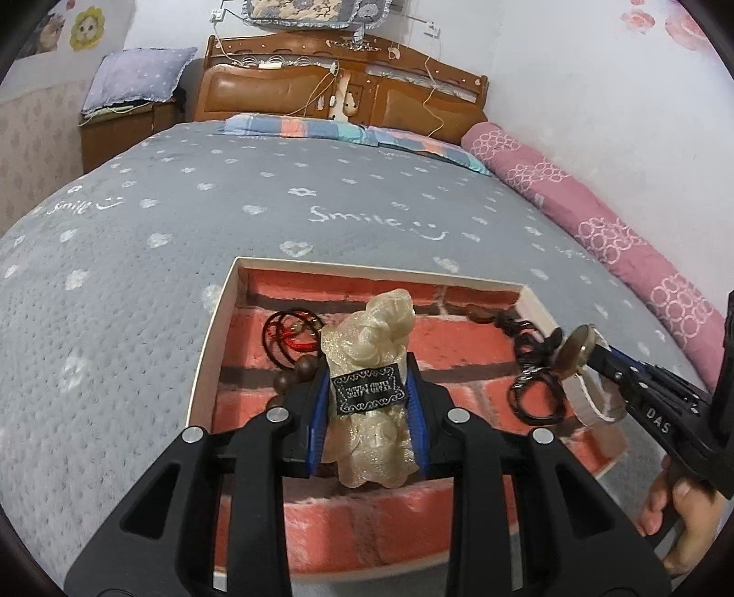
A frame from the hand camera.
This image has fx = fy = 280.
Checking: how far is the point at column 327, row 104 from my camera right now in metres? 1.30
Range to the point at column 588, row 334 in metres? 0.15
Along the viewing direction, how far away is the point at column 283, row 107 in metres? 1.23
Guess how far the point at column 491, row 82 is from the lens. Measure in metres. 1.40
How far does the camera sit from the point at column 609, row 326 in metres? 0.36
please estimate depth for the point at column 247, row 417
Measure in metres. 0.16
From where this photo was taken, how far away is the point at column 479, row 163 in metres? 1.26
